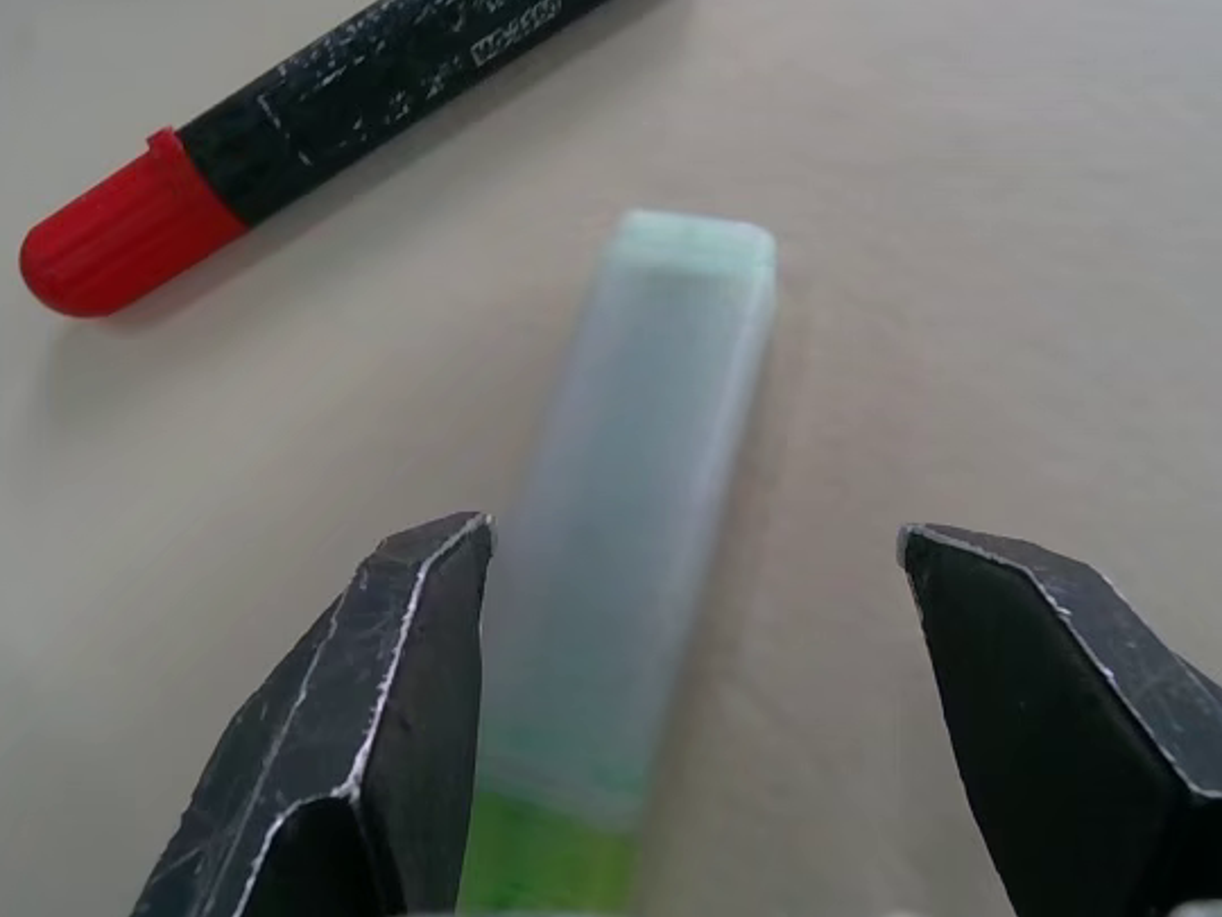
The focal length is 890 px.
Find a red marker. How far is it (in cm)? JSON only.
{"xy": [213, 177], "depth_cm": 15.0}
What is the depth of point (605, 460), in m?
0.114
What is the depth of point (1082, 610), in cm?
7.2
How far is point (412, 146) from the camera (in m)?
0.154
